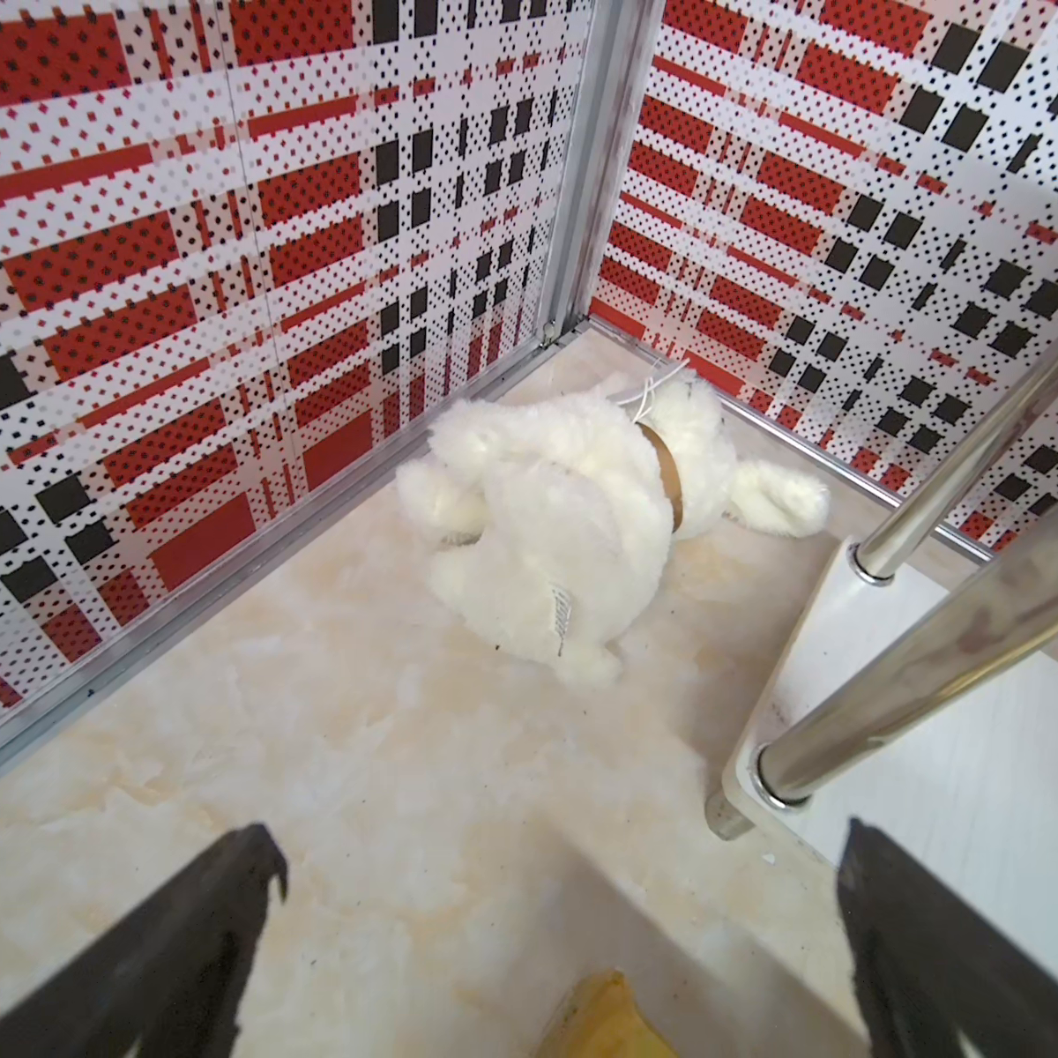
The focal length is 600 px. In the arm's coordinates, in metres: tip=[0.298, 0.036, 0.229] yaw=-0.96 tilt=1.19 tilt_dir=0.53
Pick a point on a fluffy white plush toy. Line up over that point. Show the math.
Fluffy white plush toy: pixel (559, 494)
Going straight down, the gripper lands at: (442, 990)
Error right in the picture ~ 0.028 m
Error up in the picture ~ 0.177 m
Picture right, in the arm's axes = (cos(yaw), sin(yaw)) = (cos(-0.96), sin(-0.96)) = (0.574, -0.819)
Picture up, in the arm's axes = (-sin(yaw), cos(yaw)) = (0.819, 0.574)
Move = error right * picture right + error up * picture up = 0.028 * (0.574, -0.819) + 0.177 * (0.819, 0.574) = (0.161, 0.079) m
Goal = tip + move = (0.298, 0.036) + (0.161, 0.079) = (0.459, 0.115) m
Distance to move = sqrt(0.161**2 + 0.079**2) = 0.179 m
Already lined up (within 0.02 m)? 0.179 >= 0.02, so no
